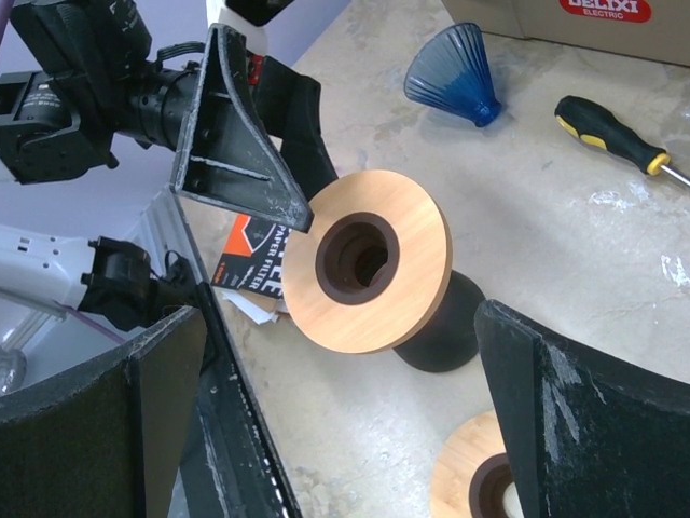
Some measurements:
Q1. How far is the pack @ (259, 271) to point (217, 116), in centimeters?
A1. They're about 24.3 cm apart.

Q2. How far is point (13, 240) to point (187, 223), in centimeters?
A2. They're about 28.1 cm apart.

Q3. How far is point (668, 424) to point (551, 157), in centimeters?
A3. They're about 40.4 cm apart.

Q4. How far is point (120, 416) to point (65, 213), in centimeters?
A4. They're about 80.2 cm apart.

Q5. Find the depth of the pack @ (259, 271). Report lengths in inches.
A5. The camera is 19.7 in from the pack @ (259, 271).

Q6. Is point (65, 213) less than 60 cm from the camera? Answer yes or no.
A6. No

